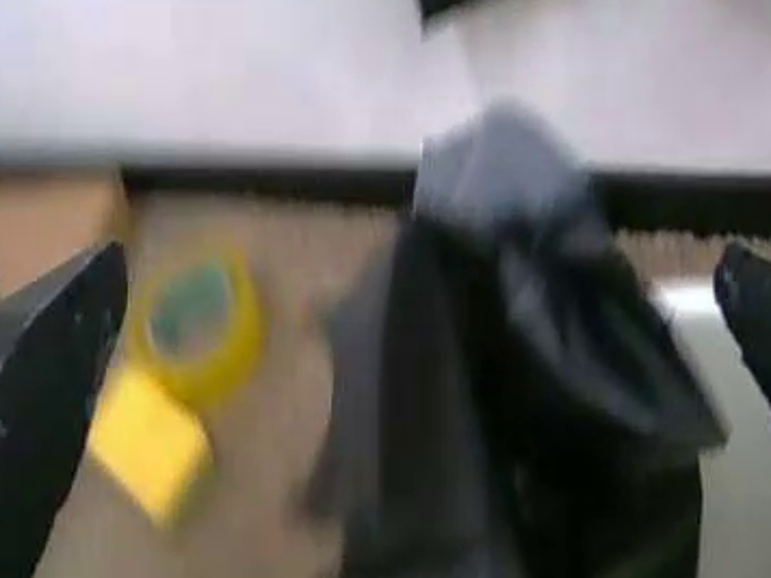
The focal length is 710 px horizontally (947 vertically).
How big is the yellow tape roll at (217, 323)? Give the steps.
Actual size ≈ 11.2 cm
Edges: (141, 362), (259, 303)
Size in pixels = √((259 - 141)² + (362 - 303)²) = 132 px
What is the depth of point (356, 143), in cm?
65.8
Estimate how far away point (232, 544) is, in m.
0.559
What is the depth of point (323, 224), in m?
0.704
